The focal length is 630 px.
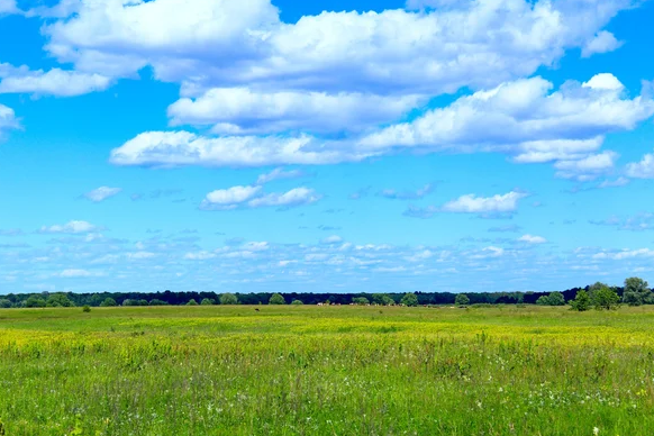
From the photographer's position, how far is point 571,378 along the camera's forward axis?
51.3 ft

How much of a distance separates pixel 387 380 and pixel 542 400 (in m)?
4.45

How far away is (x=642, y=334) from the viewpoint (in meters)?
36.1

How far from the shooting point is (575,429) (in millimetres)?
10252

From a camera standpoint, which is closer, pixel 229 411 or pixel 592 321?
pixel 229 411

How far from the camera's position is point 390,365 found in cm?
1820

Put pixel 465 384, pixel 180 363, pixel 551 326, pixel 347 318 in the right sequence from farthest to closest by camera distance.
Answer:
pixel 347 318, pixel 551 326, pixel 180 363, pixel 465 384

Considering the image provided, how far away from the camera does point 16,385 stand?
55.8ft

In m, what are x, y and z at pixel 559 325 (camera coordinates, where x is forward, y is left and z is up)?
(49.67, -18.39, -8.52)

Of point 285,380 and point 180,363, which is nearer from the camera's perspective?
point 285,380

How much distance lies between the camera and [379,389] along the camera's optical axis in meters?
14.6

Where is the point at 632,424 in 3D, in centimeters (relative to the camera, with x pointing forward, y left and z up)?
(1058, -515, -349)

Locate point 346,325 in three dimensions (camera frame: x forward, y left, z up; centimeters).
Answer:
(4995, -157, -855)

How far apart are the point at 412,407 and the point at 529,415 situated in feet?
7.42

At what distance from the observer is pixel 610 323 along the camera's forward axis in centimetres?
5068

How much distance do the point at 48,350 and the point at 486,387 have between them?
2009cm

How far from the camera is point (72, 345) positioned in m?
28.2

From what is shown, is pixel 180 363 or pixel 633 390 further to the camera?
pixel 180 363

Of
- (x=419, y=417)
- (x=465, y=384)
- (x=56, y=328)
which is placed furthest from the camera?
(x=56, y=328)

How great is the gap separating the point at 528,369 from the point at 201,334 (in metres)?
24.7

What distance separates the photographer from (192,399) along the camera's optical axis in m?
13.6

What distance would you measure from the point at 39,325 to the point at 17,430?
56.2 metres

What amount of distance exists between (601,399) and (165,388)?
9.80m
